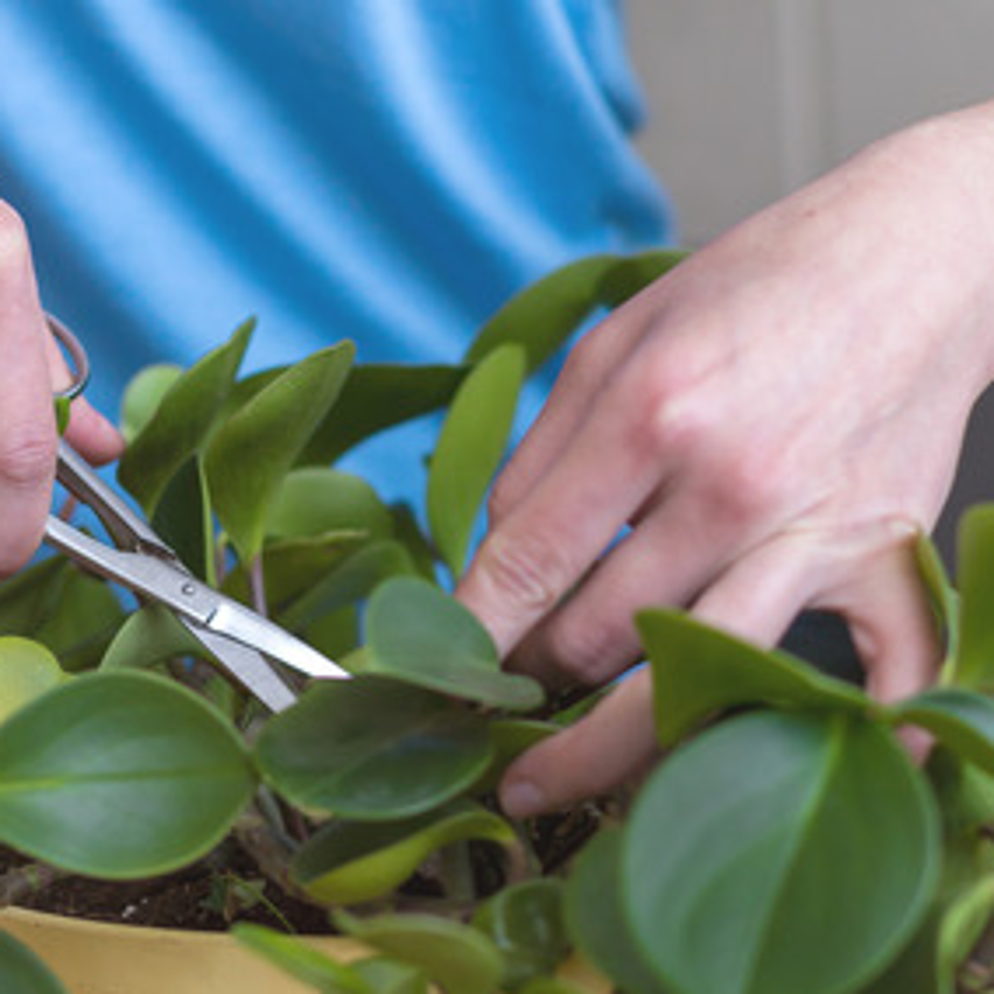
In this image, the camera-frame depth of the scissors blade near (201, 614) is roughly 31 inches.
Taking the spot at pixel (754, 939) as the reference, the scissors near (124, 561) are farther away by 8 inches.
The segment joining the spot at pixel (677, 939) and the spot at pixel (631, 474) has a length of 8 inches.
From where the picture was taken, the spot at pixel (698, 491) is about 31 inches away.
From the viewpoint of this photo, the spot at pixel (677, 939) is 23 inches away.
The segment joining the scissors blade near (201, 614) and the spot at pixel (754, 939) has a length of 9 inches.
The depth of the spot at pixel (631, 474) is 31 inches.
